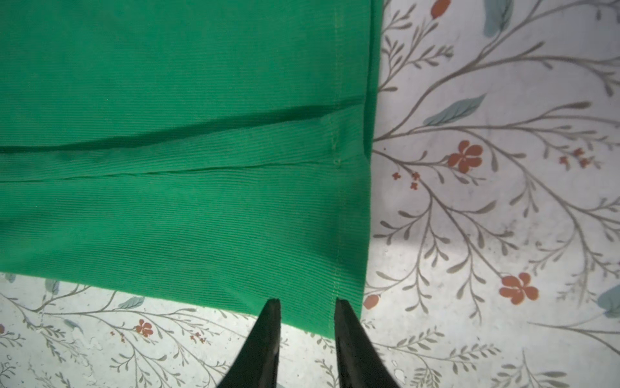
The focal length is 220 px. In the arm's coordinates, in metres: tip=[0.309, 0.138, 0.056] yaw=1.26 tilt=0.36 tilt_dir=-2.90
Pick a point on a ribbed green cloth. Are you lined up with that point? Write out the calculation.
Ribbed green cloth: at (188, 117)
Going straight down, the gripper lands at: (319, 262)
Offset right in the image ~ -0.068 m
Offset up in the image ~ 0.081 m
Image right, in the arm's axes = (cos(yaw), sin(yaw)) = (cos(1.26), sin(1.26)) = (0.306, 0.952)
Image up, in the arm's axes = (-sin(yaw), cos(yaw)) = (-0.952, 0.306)
Move = offset right * image right + offset up * image up = -0.068 * (0.306, 0.952) + 0.081 * (-0.952, 0.306) = (-0.098, -0.040) m
Target = tip + move = (0.309, 0.138) + (-0.098, -0.040) = (0.211, 0.098) m
Distance to move = sqrt((-0.098)**2 + (-0.040)**2) = 0.106 m
Lined up (within 0.02 m)? 0.106 >= 0.02, so no
